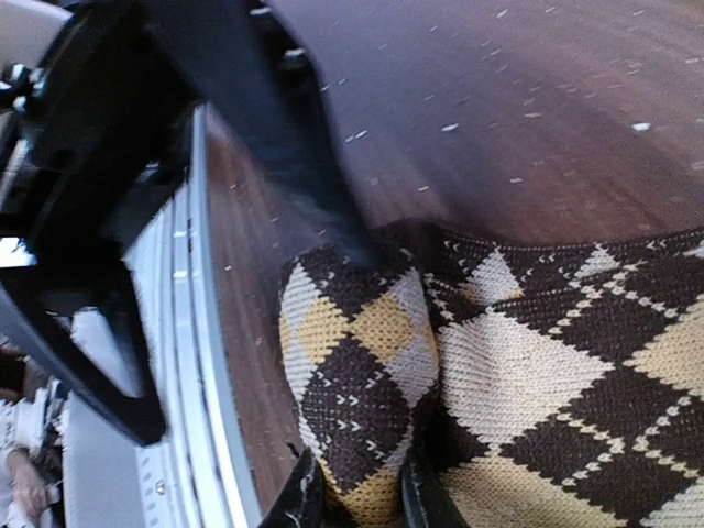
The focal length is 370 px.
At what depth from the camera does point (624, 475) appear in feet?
0.188

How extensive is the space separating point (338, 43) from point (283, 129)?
201mm

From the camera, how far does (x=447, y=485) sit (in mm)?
81

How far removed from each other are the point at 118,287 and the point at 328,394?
0.099 meters

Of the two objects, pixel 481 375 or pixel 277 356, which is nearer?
pixel 481 375

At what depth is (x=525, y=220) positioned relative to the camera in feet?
0.338

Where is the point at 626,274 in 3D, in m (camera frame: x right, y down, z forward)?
(0.064, 0.003, 0.073)

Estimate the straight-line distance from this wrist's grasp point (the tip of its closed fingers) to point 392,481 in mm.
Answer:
25

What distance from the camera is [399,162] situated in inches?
5.73

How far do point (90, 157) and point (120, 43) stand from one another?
3.7 cm

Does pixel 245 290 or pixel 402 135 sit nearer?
pixel 402 135

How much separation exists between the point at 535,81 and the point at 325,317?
0.110 metres

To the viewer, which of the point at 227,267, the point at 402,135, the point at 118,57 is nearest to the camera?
the point at 118,57

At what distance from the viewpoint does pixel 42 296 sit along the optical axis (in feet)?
0.300

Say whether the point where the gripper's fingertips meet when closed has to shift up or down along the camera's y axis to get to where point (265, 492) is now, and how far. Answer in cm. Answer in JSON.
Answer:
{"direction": "down", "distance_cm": 4.3}

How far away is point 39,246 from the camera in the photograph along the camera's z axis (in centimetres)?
9.7

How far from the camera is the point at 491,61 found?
13.0 centimetres

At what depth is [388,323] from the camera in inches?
3.24

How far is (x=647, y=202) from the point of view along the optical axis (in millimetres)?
79

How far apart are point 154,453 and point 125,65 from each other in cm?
23.6

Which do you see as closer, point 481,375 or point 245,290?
point 481,375

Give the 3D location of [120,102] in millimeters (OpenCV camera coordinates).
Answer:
(-62, -42, 79)

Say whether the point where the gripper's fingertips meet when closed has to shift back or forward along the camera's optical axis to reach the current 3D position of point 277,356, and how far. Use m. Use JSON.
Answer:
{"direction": "forward", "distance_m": 0.063}

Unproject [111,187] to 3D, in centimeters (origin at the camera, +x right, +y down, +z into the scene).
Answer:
(-8.1, -2.4, 10.4)

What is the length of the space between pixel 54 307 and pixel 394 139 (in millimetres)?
148

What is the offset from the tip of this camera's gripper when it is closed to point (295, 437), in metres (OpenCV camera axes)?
(-0.026, 0.014, 0.041)

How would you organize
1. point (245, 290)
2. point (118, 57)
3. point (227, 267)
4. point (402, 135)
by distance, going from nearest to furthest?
point (118, 57) < point (402, 135) < point (245, 290) < point (227, 267)
